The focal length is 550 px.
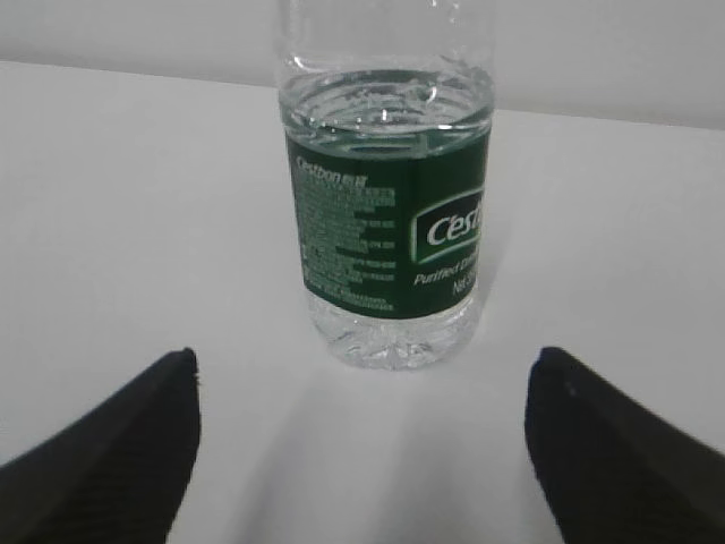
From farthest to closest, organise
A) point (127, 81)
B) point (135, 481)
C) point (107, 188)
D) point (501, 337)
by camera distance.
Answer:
point (127, 81)
point (107, 188)
point (501, 337)
point (135, 481)

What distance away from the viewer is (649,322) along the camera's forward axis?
0.206m

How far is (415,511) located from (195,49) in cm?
41.3

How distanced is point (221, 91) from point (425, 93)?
329mm

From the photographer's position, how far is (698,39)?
324mm

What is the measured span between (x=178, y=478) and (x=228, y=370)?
10.6 centimetres

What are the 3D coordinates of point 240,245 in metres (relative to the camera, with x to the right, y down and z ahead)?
(-0.058, -0.003, 0.261)

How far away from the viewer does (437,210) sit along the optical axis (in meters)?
0.155

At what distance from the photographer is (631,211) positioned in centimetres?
26.8

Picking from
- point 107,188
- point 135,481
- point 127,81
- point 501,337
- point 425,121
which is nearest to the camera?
point 135,481

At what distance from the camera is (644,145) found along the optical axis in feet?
1.059

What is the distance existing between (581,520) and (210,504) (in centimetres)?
10.6

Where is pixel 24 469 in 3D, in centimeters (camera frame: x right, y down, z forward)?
(-4.4, 2.8, 7.1)

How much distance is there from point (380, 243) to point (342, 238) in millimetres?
11

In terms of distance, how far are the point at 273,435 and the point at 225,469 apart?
0.055 feet

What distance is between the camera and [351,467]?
0.532 feet

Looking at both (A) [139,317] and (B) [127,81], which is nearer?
(A) [139,317]

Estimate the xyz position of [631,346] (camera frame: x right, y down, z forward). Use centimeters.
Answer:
(9.3, 3.3, 19.6)

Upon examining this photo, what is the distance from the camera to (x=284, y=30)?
0.414 m

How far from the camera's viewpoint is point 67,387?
7.60 inches

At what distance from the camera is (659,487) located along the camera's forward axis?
0.228 ft

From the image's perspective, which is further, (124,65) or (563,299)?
(124,65)
